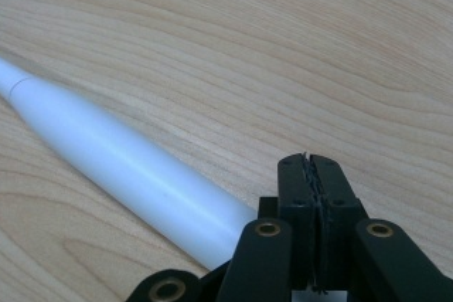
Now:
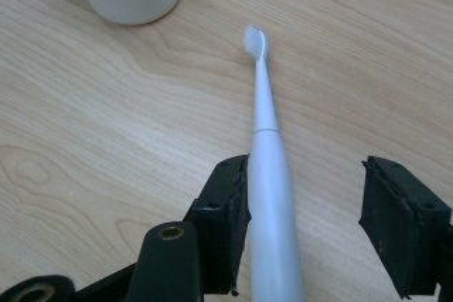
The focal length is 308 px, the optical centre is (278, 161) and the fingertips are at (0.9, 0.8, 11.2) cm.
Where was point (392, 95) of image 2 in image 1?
[316, 9]
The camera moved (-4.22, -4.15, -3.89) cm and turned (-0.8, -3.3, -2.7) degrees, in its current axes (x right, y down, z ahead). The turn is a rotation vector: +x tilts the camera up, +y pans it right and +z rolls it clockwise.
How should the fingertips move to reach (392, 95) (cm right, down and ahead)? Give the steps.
Same point in image 1: (316, 9)
Lens distortion: small
Without the rotation = (316, 9) rotated by (0.8, 3.3, 2.7) degrees = (342, 5)
Shift in y = 5 - 95 = -90 px
Pixels from centre = 5 - 161 = -156 px
Depth = (focal length * move down - pixels from centre * move ahead) / shift = (308 * (-4.15) - (-156) * (-3.89)) / (-90) = (-1278.2 - 606.84) / (-90) = -1885.04 / (-90) = 20.9 cm
Right of the camera = (x - centre x) * depth / focal length = (392 - 278) * 20.9 / 308 = 7.7 cm
Down from the camera = (y - centre y) * depth / focal length = (95 - 161) * 20.9 / 308 = -4.5 cm
From the fingertips = (right, down, depth) - fingertips = (7.7, -4.5, 20.9) - (0.9, 0.8, 11.2) = (6.8, -5.3, 9.7) cm
If I closed now, would that point be between the fingertips? no
